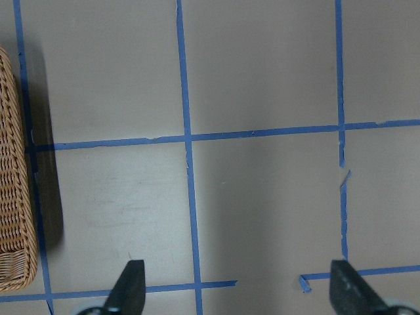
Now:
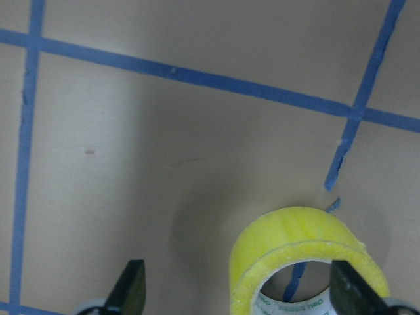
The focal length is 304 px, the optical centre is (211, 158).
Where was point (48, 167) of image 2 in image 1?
[203, 197]
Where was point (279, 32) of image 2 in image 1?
[294, 103]
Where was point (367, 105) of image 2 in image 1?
[345, 123]
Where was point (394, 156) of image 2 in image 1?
[367, 142]
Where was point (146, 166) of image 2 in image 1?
[250, 182]
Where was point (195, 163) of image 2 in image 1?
[274, 173]
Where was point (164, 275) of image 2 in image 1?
[274, 241]
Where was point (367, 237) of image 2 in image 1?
[371, 187]
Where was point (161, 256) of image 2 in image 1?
[270, 230]
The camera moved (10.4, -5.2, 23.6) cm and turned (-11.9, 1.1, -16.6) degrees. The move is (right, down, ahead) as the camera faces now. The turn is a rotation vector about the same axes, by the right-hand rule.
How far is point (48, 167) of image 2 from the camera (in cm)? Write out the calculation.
In image 1: (203, 197)
Lens distortion: small
Corrected for the turn = (203, 197) rotated by (11.9, -1.1, 16.6) degrees = (196, 130)
Shift in x = 196 − 48 = 148 px
Pixels from centre = 196 − 211 = -15 px
Depth = (focal length × move right − pixels from centre × move ahead) / shift = (304 × 10.4 − (-15) × 23.6) / 148 = (3161.6 − (-354)) / 148 = 3515.6 / 148 = 23.8 cm
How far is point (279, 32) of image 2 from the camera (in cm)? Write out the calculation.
In image 1: (294, 103)
Lens distortion: small
Corrected for the turn = (294, 103) rotated by (11.9, -1.1, 16.6) degrees = (314, 63)
Shift in x = 314 − 279 = 35 px
Pixels from centre = 314 − 211 = 103 px
Depth = (focal length × move right − pixels from centre × move ahead) / shift = (304 × 10.4 − 103 × 23.6) / 35 = (3161.6 − 2430.8) / 35 = 730.8 / 35 = 20.9 cm
